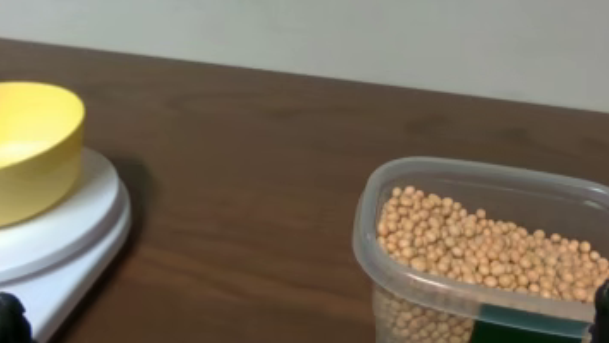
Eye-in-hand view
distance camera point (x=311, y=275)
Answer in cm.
about 35.6 cm
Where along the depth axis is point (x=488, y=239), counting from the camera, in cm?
about 31.5 cm
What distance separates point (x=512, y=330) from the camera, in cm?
about 25.9 cm
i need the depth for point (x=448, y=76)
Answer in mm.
about 598 mm
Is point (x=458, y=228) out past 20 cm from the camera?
yes
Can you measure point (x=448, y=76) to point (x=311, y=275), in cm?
about 33.1 cm
